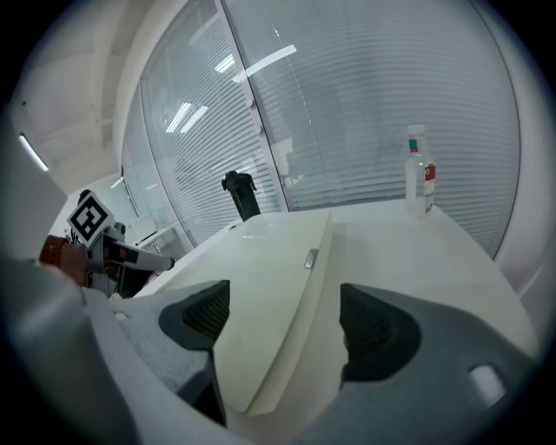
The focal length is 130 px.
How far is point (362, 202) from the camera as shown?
409 mm

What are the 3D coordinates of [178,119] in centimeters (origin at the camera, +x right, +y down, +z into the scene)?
(-61.2, -60.5, 56.9)

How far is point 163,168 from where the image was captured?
0.843 m

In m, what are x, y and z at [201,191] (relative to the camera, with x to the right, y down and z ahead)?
(-0.483, -0.169, 0.749)

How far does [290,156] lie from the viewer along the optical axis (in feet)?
1.480

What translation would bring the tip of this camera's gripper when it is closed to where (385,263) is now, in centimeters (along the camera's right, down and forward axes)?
(18.7, 2.4, 7.4)

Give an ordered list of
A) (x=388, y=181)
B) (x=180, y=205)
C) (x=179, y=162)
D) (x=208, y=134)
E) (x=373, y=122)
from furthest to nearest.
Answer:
(x=180, y=205) > (x=179, y=162) > (x=208, y=134) > (x=388, y=181) > (x=373, y=122)

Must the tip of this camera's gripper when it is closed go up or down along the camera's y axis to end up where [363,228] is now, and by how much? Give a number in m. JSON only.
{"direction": "up", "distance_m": 0.030}

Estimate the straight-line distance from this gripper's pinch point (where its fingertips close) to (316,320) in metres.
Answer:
0.111

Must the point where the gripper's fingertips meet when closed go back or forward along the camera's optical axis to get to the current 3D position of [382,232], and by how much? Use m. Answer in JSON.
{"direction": "forward", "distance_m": 0.140}

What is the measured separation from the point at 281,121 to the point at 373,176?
1.207 feet

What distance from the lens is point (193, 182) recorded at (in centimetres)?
75.1

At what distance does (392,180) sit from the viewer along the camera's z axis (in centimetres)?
33.7

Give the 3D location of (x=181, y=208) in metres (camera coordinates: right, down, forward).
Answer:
(-0.825, -0.088, 0.959)

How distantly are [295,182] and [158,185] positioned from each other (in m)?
1.358

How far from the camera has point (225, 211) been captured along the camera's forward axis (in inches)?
29.06

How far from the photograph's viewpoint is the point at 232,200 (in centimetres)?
67.5

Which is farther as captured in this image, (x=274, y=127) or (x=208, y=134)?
(x=208, y=134)

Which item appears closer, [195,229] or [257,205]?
[257,205]

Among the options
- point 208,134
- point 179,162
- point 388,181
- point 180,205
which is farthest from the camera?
point 180,205

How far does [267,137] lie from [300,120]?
132 mm

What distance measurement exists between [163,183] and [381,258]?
1.479 metres

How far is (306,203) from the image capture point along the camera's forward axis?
0.510m

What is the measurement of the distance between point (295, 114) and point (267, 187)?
0.992ft

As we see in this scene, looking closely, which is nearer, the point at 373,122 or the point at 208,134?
the point at 373,122

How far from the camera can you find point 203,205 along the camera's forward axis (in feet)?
2.634

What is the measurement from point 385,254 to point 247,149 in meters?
0.576
